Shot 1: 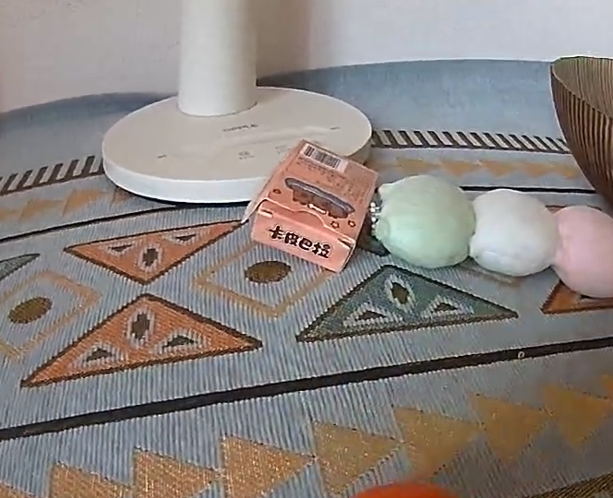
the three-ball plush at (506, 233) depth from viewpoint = 21.7 centimeters
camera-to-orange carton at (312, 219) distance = 21.9 centimeters
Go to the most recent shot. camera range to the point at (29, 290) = 22.2 centimeters
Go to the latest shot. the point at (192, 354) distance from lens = 18.8 centimeters
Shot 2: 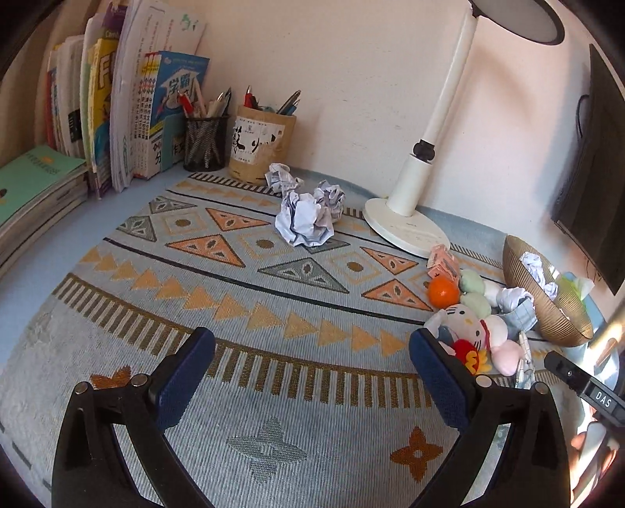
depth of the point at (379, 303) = 22.0 centimeters
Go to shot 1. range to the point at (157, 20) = 37.6 centimeters
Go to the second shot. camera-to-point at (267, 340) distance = 16.1 centimeters
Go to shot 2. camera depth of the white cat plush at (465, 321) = 17.1 centimeters
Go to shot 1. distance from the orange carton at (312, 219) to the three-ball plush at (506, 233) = 7.6 centimeters
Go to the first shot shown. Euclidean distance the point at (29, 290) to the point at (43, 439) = 8.6 centimeters
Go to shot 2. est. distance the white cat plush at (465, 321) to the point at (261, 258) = 19.6 centimeters
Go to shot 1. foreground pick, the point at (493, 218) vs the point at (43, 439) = The point at (43, 439)
